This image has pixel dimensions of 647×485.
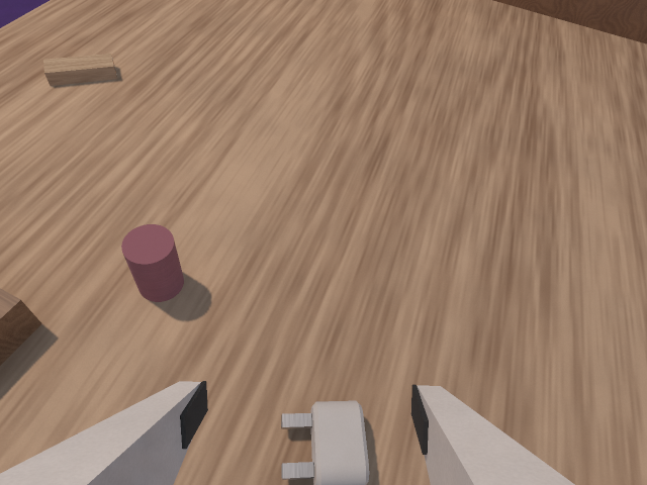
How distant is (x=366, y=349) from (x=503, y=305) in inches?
3.92

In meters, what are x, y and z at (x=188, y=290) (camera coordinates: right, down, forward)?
(-0.081, 0.029, 0.260)

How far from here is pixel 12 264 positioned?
25.6cm

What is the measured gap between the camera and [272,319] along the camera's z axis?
10.06 inches

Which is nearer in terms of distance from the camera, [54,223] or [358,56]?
[54,223]

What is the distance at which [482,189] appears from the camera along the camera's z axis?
0.35 m

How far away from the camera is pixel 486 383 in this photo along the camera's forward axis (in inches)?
9.78

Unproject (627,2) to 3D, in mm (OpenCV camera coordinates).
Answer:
(364, -288, 518)

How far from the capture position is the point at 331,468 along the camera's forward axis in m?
0.20

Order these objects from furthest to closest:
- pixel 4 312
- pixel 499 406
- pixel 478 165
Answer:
pixel 478 165
pixel 499 406
pixel 4 312

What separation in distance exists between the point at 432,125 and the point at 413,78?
0.239 ft

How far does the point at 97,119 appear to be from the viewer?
33.8 cm

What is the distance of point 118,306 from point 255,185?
4.91 inches

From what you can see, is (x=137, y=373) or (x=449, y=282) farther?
(x=449, y=282)

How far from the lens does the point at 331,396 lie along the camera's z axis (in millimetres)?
233

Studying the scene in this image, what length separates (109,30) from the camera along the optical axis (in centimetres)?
41.3

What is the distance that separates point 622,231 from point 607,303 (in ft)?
0.25
